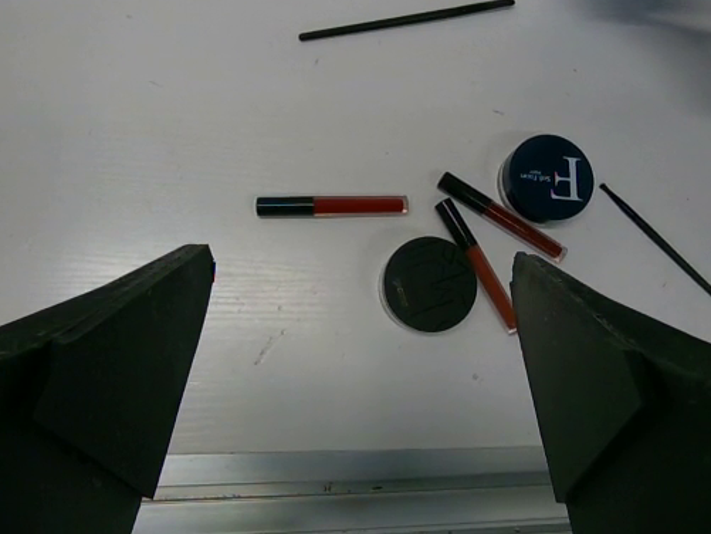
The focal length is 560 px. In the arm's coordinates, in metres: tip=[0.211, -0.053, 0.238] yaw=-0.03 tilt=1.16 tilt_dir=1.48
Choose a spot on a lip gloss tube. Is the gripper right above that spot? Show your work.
Lip gloss tube: at (457, 188)
Where the gripper would land: (319, 319)
Offset right in the image ≈ 0.094 m
Offset up in the image ≈ 0.093 m
Image right, in the arm's axes = (cos(yaw), sin(yaw)) = (cos(-0.03), sin(-0.03)) = (1.000, -0.030)
Image up, in the arm's axes = (-sin(yaw), cos(yaw)) = (0.030, 1.000)
Move = offset right × image right + offset up × image up = 0.094 × (1.000, -0.030) + 0.093 × (0.030, 1.000) = (0.097, 0.090) m
New position = tip + move = (0.211, -0.053) + (0.097, 0.090) = (0.308, 0.037) m
Length of the move = √(0.097² + 0.090²) = 0.132 m
Lined up (within 0.02 m)? 0.132 ≥ 0.02, so no
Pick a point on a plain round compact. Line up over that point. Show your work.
Plain round compact: at (429, 283)
Where the gripper would land: (319, 319)
Offset right in the image ≈ 0.068 m
Offset up in the image ≈ 0.022 m
Image right, in the arm's axes = (cos(yaw), sin(yaw)) = (cos(-0.03), sin(-0.03)) = (1.000, -0.030)
Image up, in the arm's axes = (-sin(yaw), cos(yaw)) = (0.030, 1.000)
Move = offset right × image right + offset up × image up = 0.068 × (1.000, -0.030) + 0.022 × (0.030, 1.000) = (0.069, 0.020) m
New position = tip + move = (0.211, -0.053) + (0.069, 0.020) = (0.280, -0.033) m
Length of the move = √(0.069² + 0.020²) = 0.072 m
Lined up before moving (within 0.02 m)? 0.072 ≥ 0.02, so no
